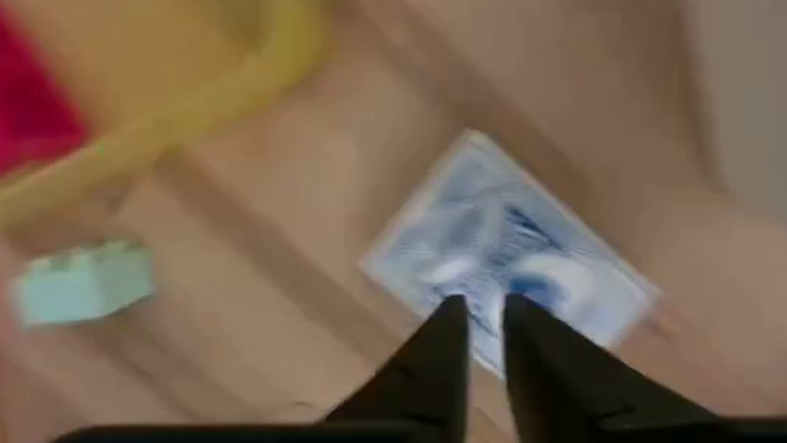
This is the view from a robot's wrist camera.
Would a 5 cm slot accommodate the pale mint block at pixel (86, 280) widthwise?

Yes.

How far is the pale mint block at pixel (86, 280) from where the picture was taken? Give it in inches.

Somewhere near 7.5 in.

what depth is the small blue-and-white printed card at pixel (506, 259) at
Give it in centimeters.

Around 20.6 cm.

